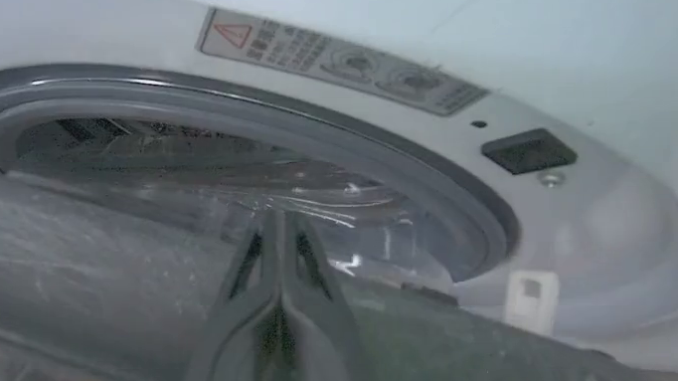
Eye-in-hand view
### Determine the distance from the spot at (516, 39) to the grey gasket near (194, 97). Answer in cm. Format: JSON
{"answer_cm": 11.2}

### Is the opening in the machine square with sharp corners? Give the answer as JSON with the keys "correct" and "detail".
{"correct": false, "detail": "The opening has a curved, rounded rim, not sharp corners."}

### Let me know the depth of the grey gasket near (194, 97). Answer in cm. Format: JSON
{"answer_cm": 17.2}

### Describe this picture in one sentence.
A dark gripper points toward the round opening of what looks like a front-loading washing machine, with a label stuck above the opening.

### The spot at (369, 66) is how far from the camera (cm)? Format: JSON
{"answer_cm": 14.3}

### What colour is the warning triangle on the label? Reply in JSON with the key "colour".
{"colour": "red"}

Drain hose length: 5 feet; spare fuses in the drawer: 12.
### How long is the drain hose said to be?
5 feet

